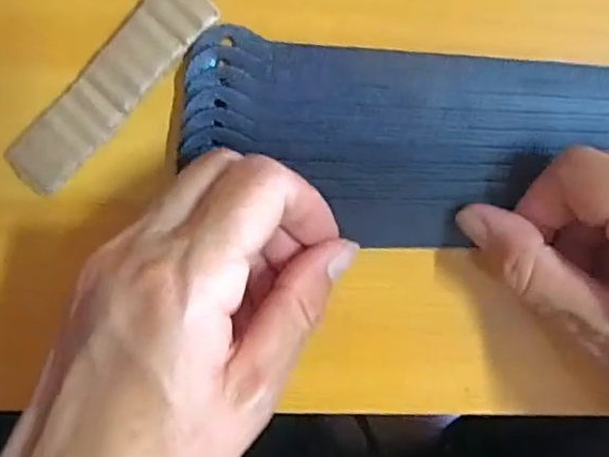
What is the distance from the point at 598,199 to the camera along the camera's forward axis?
0.620 feet

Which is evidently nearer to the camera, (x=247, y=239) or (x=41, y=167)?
(x=247, y=239)

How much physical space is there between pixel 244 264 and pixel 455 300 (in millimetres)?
92

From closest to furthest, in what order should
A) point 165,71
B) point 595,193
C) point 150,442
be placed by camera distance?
point 150,442
point 595,193
point 165,71

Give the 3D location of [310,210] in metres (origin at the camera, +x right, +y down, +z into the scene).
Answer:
(0.003, -0.006, 0.208)

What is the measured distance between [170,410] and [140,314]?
2.6 centimetres

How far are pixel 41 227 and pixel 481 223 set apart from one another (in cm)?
15.4

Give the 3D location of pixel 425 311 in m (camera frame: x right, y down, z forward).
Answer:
(0.046, 0.031, 0.238)

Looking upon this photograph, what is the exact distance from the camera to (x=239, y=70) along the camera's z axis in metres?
0.226

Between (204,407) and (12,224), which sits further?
(12,224)

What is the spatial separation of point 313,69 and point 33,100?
3.85 inches

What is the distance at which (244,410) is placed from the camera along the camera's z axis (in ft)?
0.612

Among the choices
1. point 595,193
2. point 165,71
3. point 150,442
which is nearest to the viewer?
point 150,442

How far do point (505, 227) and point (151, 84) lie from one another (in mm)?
130

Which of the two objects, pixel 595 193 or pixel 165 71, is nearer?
pixel 595 193

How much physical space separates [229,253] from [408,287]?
0.276 feet

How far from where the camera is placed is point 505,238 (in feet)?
0.684

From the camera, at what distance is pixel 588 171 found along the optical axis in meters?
0.192

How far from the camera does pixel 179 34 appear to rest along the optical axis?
22.3cm

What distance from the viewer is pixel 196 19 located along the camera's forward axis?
0.222m

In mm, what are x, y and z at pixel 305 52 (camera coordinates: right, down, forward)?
(1, -63, 230)

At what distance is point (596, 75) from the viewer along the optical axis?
221 mm

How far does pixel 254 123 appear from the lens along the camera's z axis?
9.04 inches
